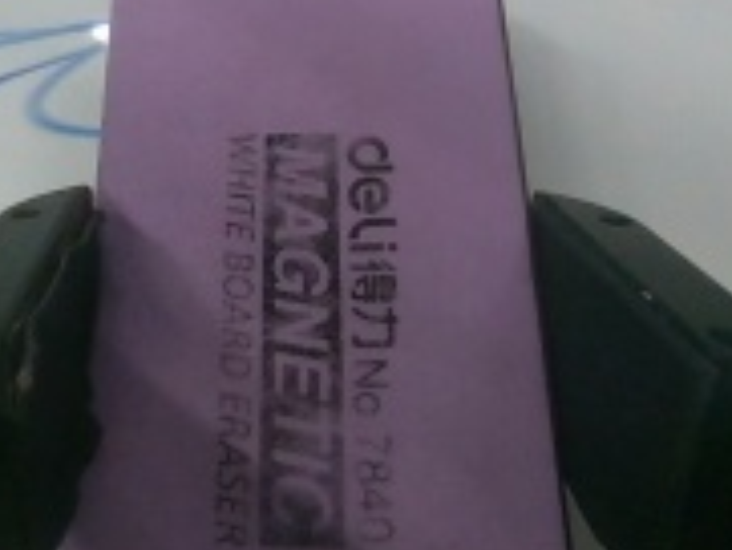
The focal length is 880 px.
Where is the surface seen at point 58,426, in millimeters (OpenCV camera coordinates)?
(-26, 13, 73)

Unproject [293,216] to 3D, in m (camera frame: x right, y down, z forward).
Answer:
(-0.007, -0.006, 0.087)

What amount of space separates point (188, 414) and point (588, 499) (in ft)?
0.121

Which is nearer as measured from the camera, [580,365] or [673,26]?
[580,365]

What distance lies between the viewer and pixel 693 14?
145 mm

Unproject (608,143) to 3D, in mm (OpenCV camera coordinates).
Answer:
(35, -20, 137)

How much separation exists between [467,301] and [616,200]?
5.6cm

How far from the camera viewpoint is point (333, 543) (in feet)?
0.259

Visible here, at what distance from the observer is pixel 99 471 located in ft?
0.260

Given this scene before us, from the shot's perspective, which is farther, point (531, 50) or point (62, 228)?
point (531, 50)

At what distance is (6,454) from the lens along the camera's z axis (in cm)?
6.6

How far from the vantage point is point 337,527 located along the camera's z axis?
0.079m

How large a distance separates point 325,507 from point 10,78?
3.81 inches

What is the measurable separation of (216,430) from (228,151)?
2.8 centimetres

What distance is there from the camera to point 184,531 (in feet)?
0.257

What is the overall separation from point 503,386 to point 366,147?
2.7 centimetres

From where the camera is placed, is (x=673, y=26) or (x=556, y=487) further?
(x=673, y=26)

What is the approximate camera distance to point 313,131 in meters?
0.090

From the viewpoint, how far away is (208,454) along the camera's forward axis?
0.080 metres

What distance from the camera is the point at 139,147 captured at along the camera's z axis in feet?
0.289
